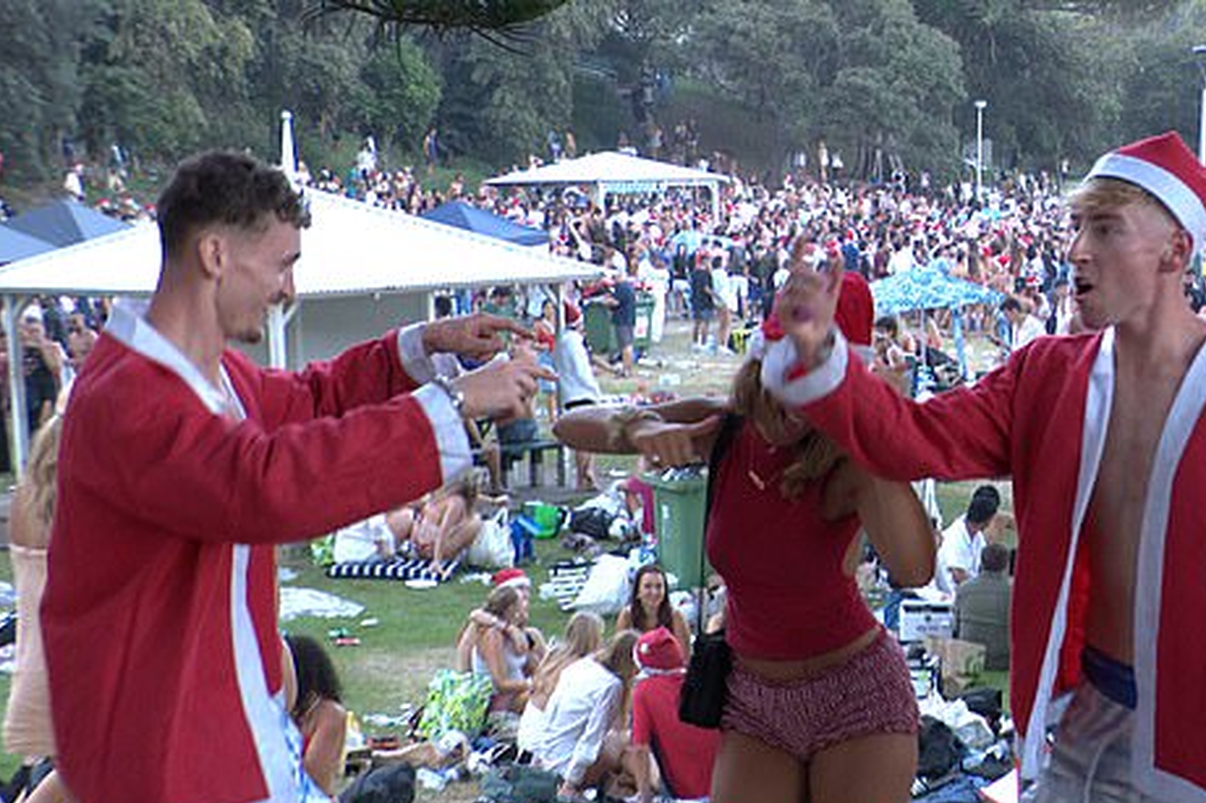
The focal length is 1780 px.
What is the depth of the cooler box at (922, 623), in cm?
1169.5
